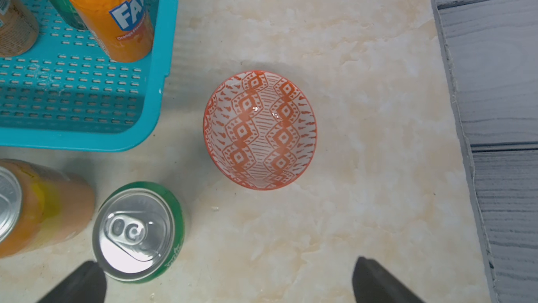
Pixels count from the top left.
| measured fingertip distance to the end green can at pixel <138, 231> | 0.10 m |
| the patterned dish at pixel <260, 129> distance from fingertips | 0.22 m |
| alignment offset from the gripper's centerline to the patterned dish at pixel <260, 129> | 0.03 m to the right, 0.06 m down |
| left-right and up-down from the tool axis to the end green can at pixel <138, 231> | 0.06 m to the left, 0.06 m down |
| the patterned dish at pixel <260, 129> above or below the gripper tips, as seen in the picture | above |
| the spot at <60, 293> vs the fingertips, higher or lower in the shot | lower |
